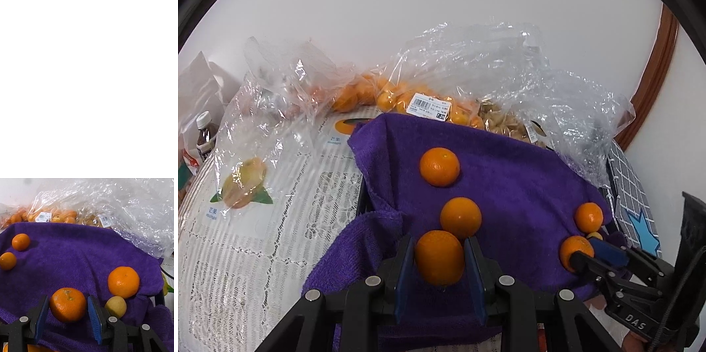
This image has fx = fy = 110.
Q1. Let me check the distance from the small yellow fruit near x=115, y=306 to pixel x=113, y=324. Measure in mm.
A1. 47

Q2. How far back from the lens is the large orange near x=68, y=304 (mm)?
A2. 106

Q3. Determine whether pixel x=97, y=207 is positioned at a distance of less than 360 mm from the camera. True or false?
A3. True

Q4. Judging by depth only, is the small yellow fruit near x=115, y=306 nearer to the viewer than pixel x=113, y=324? True or false?
A4. False

Q5. Is the camera closer to pixel x=36, y=264 than to pixel x=146, y=322? True or false?
A5. False

Q6. Range to pixel x=11, y=285 (mm)?
A6. 151

